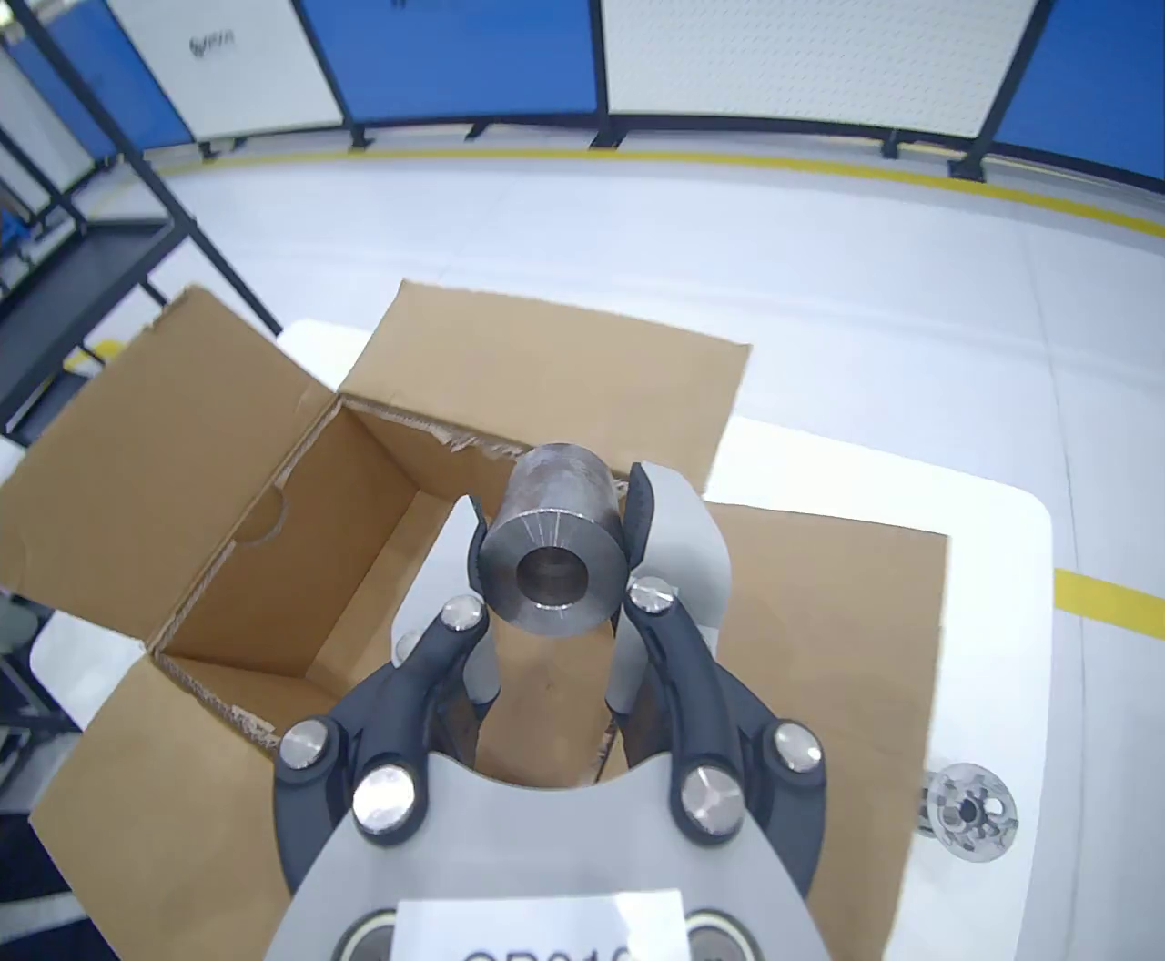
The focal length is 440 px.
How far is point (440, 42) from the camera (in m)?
1.856
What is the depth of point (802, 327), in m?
1.347
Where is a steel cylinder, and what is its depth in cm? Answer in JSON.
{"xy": [556, 563], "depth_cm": 11.0}
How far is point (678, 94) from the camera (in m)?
1.758
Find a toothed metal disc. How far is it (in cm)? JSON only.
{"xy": [970, 812], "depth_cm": 25.1}
